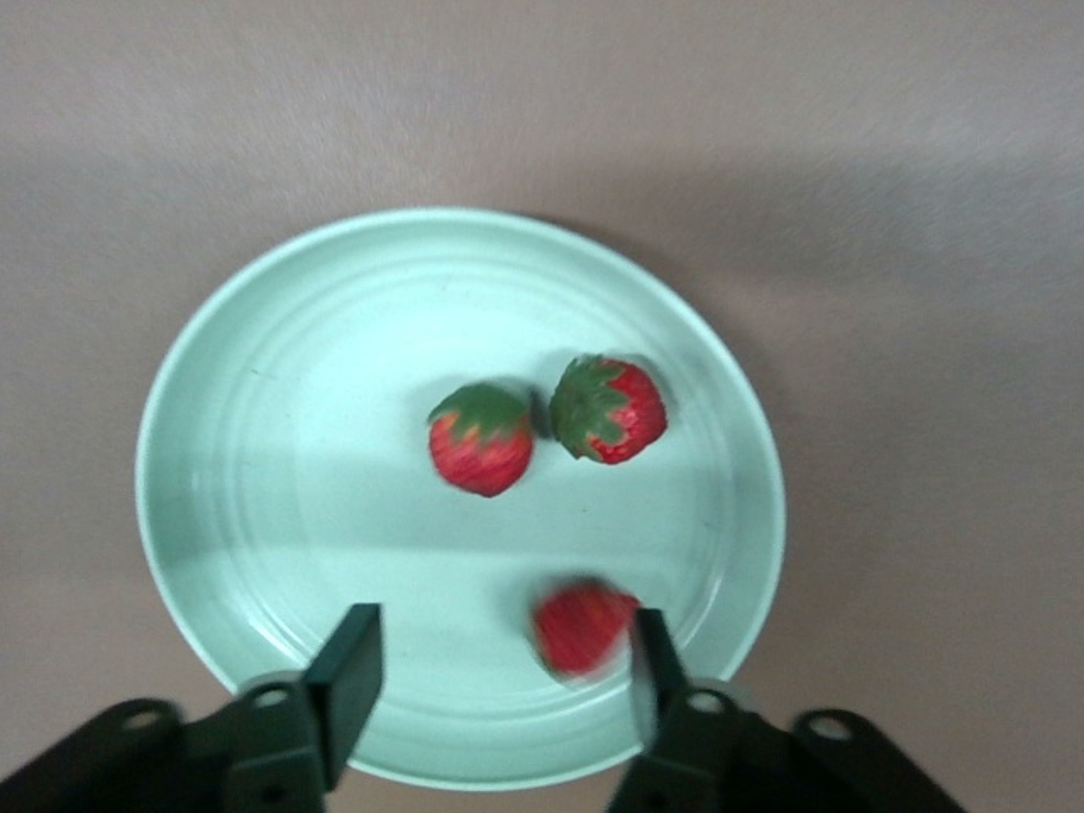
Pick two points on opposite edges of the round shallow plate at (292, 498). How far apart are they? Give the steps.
True size ≈ 19.6 cm
Edges: (188, 324), (738, 666)
Apparent size = √((738 − 188)² + (666 − 324)²) = 648 px
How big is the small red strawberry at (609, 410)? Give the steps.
True size ≈ 3.3 cm
Edges: (553, 398), (665, 423)
Apparent size = √((665 − 553)² + (423 − 398)²) = 115 px
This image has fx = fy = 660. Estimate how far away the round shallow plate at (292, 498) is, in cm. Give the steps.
Depth = focal length × true size ÷ apparent size = 660 × 19.6 ÷ 648 = 20.0 cm
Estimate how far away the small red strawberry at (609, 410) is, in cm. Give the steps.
Depth = focal length × true size ÷ apparent size = 660 × 3.3 ÷ 115 = 18.9 cm
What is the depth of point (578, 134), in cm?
18.6
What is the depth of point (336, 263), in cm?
18.6
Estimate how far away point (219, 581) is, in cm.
22.1
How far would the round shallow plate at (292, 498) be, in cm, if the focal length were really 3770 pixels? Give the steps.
Depth = focal length × true size ÷ apparent size = 3770 × 19.6 ÷ 648 = 114.0 cm
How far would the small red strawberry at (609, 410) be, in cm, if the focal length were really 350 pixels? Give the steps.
Depth = focal length × true size ÷ apparent size = 350 × 3.3 ÷ 115 = 10.0 cm
